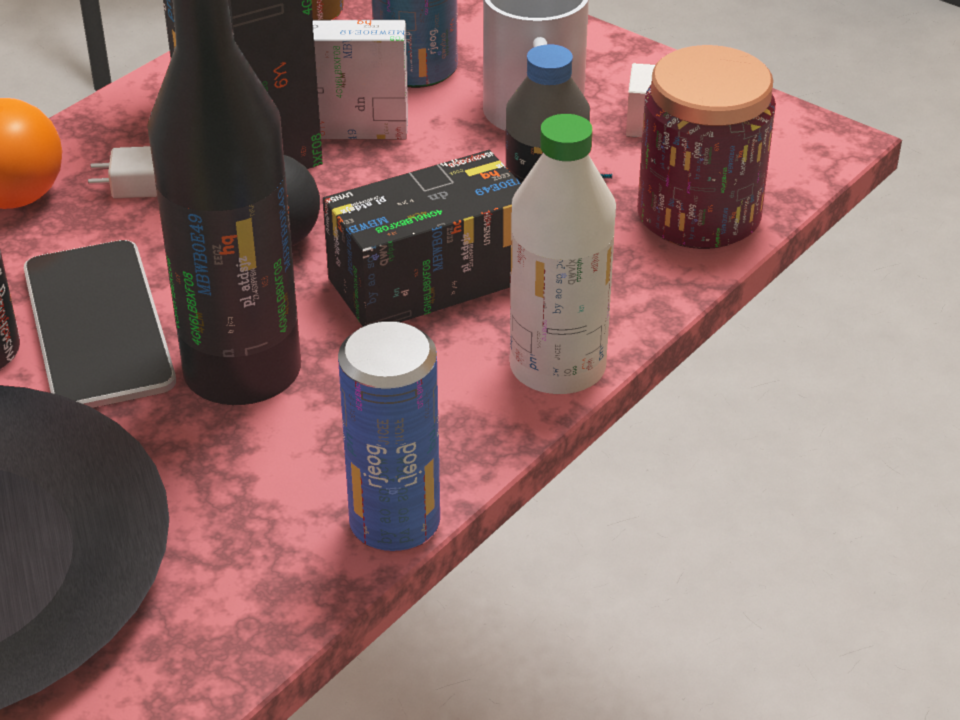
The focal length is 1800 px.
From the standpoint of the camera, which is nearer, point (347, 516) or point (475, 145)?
point (347, 516)

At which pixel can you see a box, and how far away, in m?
(421, 239), 1.154 m

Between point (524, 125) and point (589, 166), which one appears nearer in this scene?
point (589, 166)

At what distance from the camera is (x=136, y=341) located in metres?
1.163

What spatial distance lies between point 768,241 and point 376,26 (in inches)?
12.75

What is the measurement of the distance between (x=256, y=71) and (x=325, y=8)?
0.765 feet

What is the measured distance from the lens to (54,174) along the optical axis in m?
1.271

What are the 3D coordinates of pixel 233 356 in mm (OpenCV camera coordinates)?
(-151, -2, 1102)

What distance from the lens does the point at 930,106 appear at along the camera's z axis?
2.728 meters

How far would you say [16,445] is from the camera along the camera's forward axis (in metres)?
1.087

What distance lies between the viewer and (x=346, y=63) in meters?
1.309

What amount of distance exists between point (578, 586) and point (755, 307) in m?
0.550

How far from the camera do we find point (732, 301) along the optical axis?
122.6 centimetres

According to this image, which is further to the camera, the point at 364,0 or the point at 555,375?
the point at 364,0

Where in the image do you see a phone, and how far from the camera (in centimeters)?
[98, 324], 117.6 centimeters

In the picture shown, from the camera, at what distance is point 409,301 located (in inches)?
46.51

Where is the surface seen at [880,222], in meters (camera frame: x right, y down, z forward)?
(0.557, -0.191, 2.505)

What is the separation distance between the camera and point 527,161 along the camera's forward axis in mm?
1215

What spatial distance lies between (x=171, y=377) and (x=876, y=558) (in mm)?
1116
